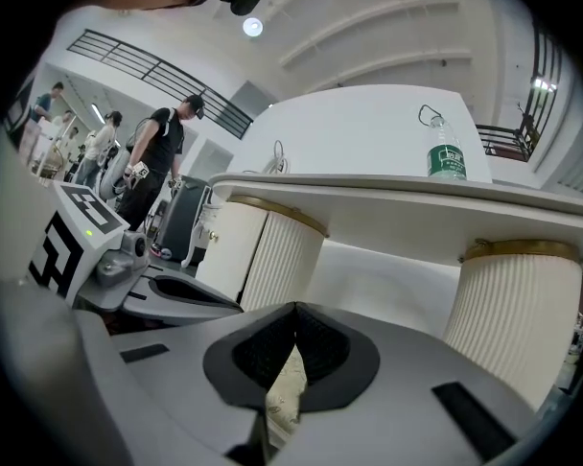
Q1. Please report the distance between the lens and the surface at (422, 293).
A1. 17.0 in.

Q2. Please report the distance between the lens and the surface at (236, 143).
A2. 111.9 in.

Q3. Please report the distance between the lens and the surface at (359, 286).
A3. 24.1 in.

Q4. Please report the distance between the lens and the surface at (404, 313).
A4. 18.0 in.

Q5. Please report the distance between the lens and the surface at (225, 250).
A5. 14.4 in.

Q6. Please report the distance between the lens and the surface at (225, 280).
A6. 14.0 in.

